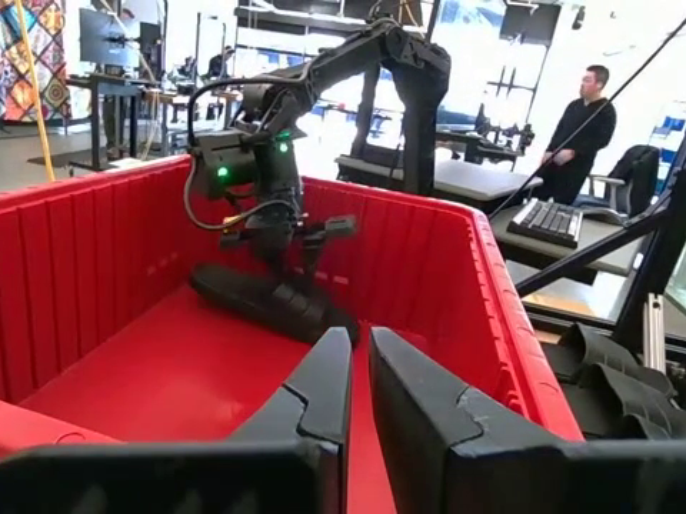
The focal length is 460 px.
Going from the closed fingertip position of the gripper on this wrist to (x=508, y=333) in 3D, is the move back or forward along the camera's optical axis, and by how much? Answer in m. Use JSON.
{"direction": "forward", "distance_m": 0.194}

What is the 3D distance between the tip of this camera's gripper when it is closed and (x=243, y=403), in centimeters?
39.7

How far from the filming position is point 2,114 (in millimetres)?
4613

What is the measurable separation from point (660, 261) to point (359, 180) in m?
0.746

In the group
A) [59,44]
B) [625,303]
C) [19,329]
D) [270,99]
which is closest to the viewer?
[19,329]

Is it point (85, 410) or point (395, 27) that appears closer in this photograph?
point (85, 410)

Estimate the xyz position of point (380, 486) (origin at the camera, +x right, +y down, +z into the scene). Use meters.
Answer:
(0.033, 0.204, 0.411)

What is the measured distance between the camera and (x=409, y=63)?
2.044 feet

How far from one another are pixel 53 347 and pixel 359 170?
0.969 metres

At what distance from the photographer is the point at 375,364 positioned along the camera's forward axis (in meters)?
0.093

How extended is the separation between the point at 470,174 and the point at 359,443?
114.2 centimetres

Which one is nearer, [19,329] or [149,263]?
[19,329]

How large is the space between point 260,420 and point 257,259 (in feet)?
1.854

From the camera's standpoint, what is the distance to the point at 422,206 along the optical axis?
24.50 inches

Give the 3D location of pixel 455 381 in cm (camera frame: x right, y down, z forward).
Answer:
(1.8, 2.0, 7.6)

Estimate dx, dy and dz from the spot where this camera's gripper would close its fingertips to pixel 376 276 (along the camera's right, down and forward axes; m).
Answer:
(0.043, 0.007, 0.554)

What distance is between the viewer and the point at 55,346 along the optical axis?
1.419 ft

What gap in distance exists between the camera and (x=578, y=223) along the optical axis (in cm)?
122.3

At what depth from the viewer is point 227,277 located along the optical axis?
0.650m

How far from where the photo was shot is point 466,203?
46.62 inches

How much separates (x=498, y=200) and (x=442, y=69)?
2.225 feet

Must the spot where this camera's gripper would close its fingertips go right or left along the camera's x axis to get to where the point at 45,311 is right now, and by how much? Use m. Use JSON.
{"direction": "left", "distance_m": 0.282}

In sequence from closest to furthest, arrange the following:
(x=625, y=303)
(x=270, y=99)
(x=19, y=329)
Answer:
(x=19, y=329) → (x=270, y=99) → (x=625, y=303)

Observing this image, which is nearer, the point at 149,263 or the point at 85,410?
the point at 85,410

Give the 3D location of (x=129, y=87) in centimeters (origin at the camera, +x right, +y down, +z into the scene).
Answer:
(-170.9, -135.4, 359.2)

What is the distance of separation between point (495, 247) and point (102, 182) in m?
0.408

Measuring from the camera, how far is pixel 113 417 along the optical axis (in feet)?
1.353
